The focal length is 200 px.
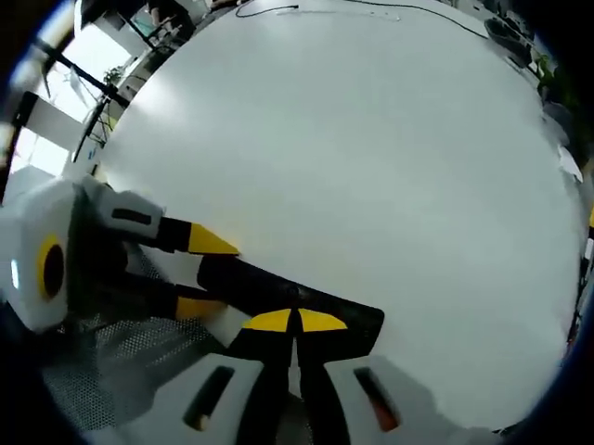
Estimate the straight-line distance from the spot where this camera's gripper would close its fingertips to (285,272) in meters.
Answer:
0.033

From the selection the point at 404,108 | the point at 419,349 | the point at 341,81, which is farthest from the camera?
the point at 341,81

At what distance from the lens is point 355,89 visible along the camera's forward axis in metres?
0.164

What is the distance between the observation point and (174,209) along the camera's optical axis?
7.71 inches

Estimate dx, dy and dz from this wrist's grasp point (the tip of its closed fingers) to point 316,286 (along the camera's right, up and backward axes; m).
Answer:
(0.004, 0.009, -0.011)

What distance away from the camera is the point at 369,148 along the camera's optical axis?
5.82 inches

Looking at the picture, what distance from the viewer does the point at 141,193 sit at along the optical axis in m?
0.228

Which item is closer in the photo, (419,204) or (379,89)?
(419,204)

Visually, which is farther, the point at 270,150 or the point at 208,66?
the point at 208,66

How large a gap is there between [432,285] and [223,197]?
19.6 cm

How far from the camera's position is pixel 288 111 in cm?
17.8

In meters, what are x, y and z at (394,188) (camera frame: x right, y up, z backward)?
(0.077, 0.027, -0.137)

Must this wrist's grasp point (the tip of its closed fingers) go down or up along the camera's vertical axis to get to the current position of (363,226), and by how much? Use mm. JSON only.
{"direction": "up", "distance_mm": 53}

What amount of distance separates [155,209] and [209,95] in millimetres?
227

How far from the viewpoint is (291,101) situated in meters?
0.180

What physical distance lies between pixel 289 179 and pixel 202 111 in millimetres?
184

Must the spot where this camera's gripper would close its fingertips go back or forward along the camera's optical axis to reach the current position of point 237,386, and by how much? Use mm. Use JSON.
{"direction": "back", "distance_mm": 85}

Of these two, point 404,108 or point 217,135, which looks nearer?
point 404,108

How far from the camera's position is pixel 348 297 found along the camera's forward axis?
13.1 cm

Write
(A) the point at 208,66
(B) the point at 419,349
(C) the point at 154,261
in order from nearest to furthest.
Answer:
1. (B) the point at 419,349
2. (C) the point at 154,261
3. (A) the point at 208,66

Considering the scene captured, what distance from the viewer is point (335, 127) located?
160 mm

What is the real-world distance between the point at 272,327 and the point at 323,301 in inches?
2.24

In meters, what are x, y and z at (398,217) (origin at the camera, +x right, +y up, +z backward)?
(0.077, 0.005, -0.132)

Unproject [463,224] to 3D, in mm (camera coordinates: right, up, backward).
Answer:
(135, -1, -115)

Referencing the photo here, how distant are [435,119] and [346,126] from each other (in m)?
0.095

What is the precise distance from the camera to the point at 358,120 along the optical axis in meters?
0.156

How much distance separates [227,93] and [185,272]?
0.235 metres
